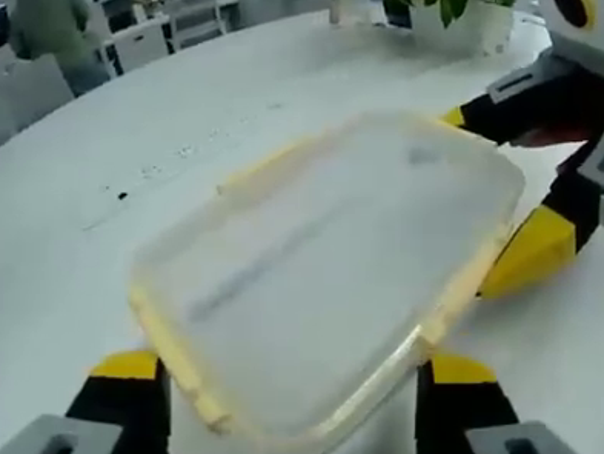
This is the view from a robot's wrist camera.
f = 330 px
- If you measured straight from pixel column 62, row 86 to pixel column 300, row 150 with a ruler, what would you get? I need it in metres.
= 1.120
- Which one is less deep in the scene, pixel column 300, row 150 or pixel column 448, row 2?
= pixel column 300, row 150
- Distance of pixel column 421, row 20 relative to pixel column 478, row 347? I need it in metres.
= 0.568
- How far is pixel column 524, row 243 from me, looking through this camera? I need it in metres.
= 0.107
- How far away does pixel column 228, row 176 sit from the point where this was shot? I need it in metres.
= 0.285
- Tell me how far into the scene pixel column 478, row 347 sits, measured from the camera. I need it in metres.
= 0.148
- camera to pixel column 421, row 20 distance pls
I need it in metres.
= 0.482
